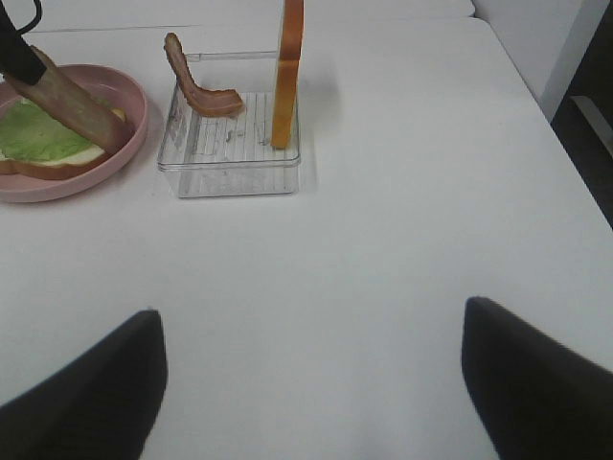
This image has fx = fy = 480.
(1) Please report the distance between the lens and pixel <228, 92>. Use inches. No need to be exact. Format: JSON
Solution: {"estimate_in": 23}
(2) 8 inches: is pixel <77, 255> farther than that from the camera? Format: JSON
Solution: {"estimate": true}
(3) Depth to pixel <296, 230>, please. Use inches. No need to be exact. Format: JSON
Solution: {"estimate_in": 18}
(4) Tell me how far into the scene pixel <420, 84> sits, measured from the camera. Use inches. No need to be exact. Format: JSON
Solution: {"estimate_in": 23}
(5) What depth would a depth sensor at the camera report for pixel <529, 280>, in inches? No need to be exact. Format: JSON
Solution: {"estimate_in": 16}
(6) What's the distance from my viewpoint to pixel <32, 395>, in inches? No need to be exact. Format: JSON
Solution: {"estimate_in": 3}
